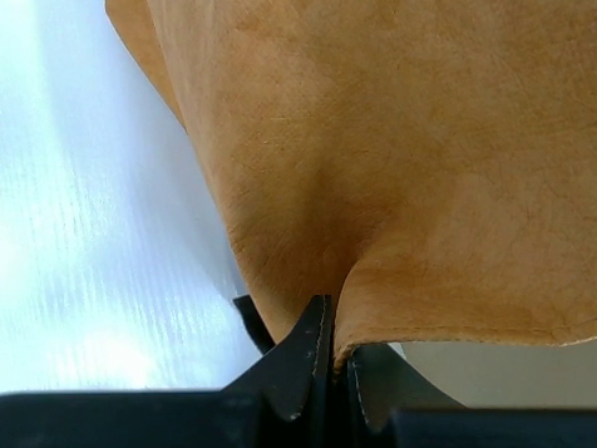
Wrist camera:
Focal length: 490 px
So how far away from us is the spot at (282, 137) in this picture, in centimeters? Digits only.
15.1

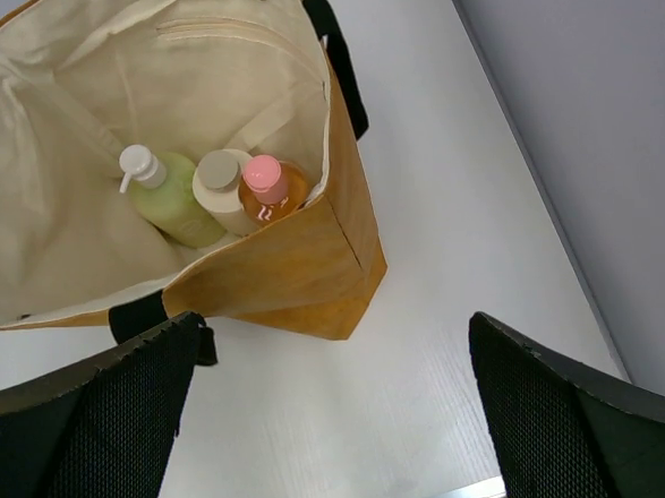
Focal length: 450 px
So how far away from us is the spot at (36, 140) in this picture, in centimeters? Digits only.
33.3

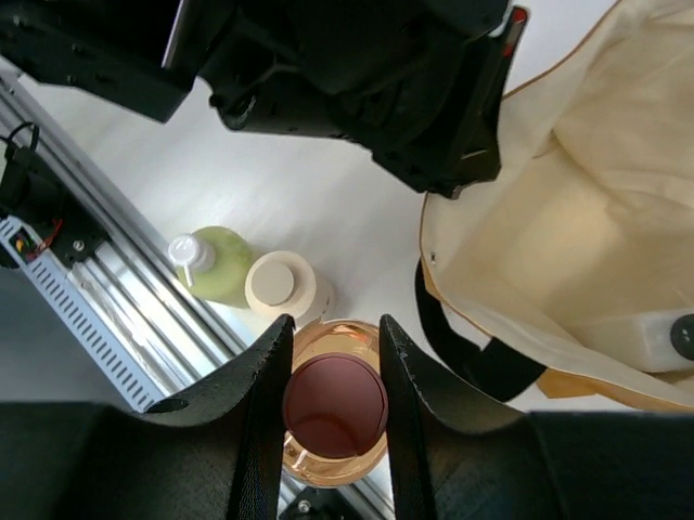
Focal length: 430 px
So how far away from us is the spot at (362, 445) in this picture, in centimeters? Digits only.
11.6

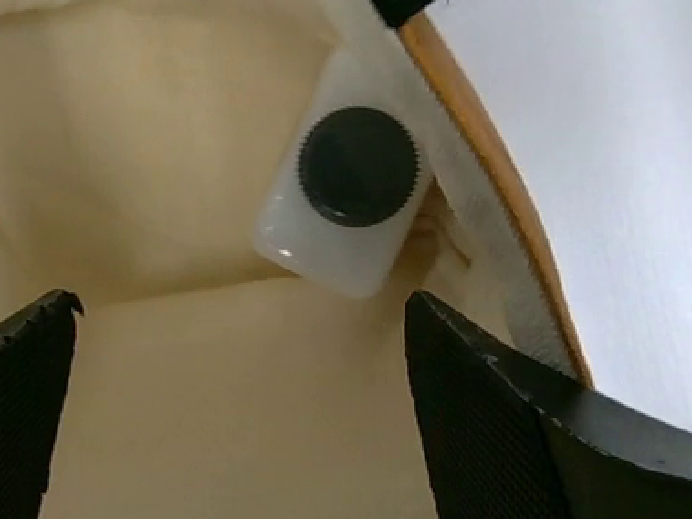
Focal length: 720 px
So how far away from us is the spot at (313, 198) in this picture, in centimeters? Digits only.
21.1

